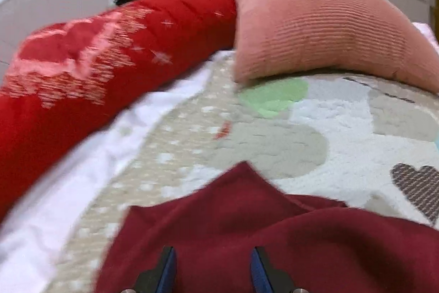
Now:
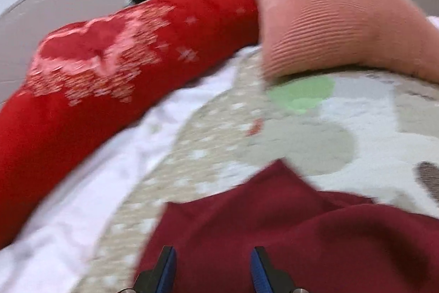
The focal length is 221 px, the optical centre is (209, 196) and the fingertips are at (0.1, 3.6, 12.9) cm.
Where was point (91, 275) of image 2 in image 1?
[59, 279]
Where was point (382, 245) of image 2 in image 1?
[356, 249]
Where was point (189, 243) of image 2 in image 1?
[147, 248]
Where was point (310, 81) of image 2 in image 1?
[283, 83]
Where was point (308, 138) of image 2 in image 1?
[278, 140]
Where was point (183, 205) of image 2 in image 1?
[146, 209]
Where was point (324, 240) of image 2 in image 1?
[293, 244]
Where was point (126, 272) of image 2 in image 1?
[91, 277]
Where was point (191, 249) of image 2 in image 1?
[154, 252]
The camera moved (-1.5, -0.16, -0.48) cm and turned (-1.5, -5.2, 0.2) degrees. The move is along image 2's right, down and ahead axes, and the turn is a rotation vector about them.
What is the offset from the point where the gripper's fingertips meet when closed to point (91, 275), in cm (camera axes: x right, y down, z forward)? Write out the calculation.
Same point in image 1: (59, 279)
Lens distortion: too large to triangulate
Depth by eye ~ 20.1 cm
Right of the camera ~ -12.5 cm
Down from the camera ~ 8.4 cm
Offset = (right, down, depth) - fingertips = (-12.5, 8.4, 20.1) - (0.1, 3.6, 12.9) = (-12.6, 4.8, 7.2) cm
Between the fingers? no
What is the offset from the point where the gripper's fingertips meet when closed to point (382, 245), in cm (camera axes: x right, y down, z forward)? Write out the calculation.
Same point in image 1: (356, 249)
Lens distortion: too large to triangulate
Depth by eye ~ 11.0 cm
Right of the camera ~ 11.4 cm
Down from the camera ~ 3.2 cm
Offset = (right, down, depth) - fingertips = (11.4, 3.2, 11.0) - (0.1, 3.6, 12.9) = (11.3, -0.4, -1.9) cm
Between the fingers? no
